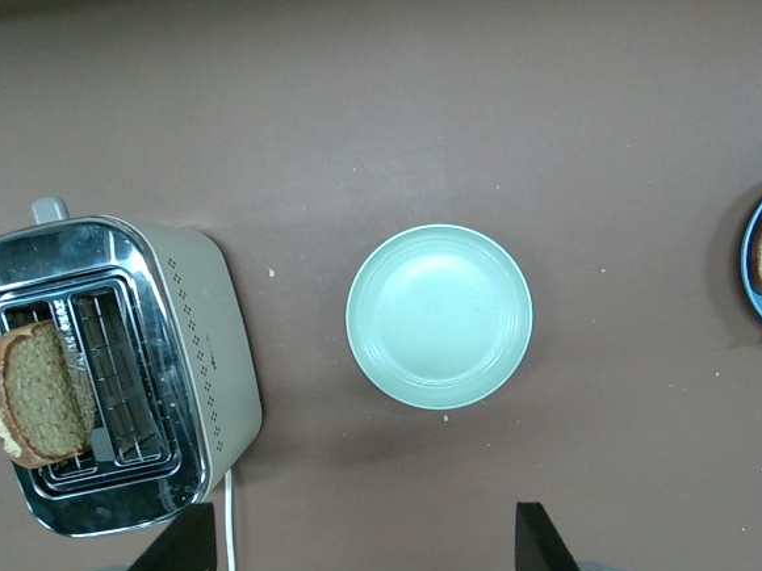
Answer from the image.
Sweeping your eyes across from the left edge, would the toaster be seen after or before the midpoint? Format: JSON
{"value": "before"}
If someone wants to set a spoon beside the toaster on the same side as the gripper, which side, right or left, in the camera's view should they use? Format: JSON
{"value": "right"}
